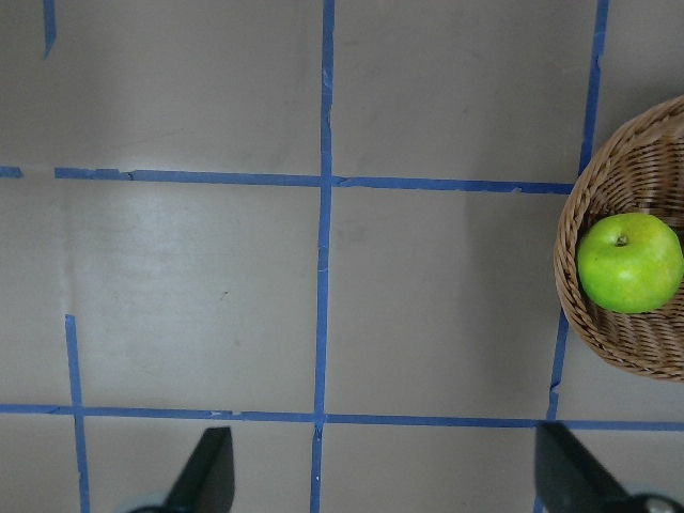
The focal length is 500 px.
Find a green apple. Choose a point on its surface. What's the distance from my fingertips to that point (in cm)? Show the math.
Where the fingertips would meet: pixel (380, 435), depth ≈ 16.0 cm
Green apple: pixel (630, 262), depth ≈ 39.8 cm
Ahead = object depth − fingertip depth = 39.8 − 16.0 = 23.8 cm
Right of the fingertips ≈ 21.7 cm
Down from the fingertips ≈ -5.3 cm
Straight-line distance = √(ahead² + right² + down²) = √(23.8² + 21.7² + (-5.3)²) = 32.6 cm
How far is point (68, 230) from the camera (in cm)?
46.5
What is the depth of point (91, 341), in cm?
48.8
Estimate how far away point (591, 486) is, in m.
0.111
